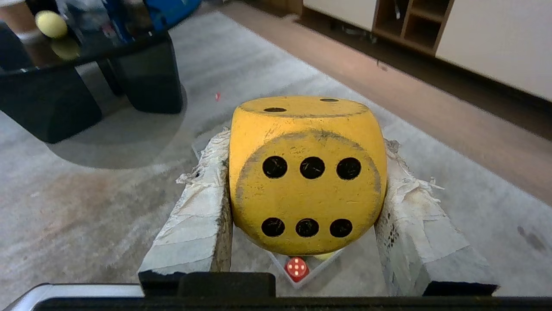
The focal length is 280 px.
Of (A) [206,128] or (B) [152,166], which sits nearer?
(B) [152,166]

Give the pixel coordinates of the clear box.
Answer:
(319,267)

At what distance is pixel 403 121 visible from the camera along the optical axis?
1.128 m

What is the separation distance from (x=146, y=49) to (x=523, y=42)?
1358 millimetres

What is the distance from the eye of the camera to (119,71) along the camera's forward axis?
1098 mm

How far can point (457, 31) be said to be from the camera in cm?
114.7

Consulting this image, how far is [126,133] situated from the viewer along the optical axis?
1165 mm

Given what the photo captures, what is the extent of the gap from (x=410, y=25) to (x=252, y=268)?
1.319m

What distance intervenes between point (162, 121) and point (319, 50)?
0.968 meters

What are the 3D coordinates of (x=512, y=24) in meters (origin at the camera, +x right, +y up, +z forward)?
(0.851, 0.478, 0.987)

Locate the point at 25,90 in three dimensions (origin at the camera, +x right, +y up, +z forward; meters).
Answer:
(-0.874, 0.233, 0.964)

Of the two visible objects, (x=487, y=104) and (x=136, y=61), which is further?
(x=487, y=104)

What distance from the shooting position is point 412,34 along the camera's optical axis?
1348 millimetres

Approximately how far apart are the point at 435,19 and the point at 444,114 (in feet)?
1.376

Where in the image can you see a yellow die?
(306,172)

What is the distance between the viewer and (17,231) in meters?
0.860

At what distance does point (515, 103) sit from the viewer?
46.49 inches

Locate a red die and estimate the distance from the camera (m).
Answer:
[296, 268], 0.677 m

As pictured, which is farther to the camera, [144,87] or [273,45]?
[273,45]

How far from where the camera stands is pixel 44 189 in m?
0.971
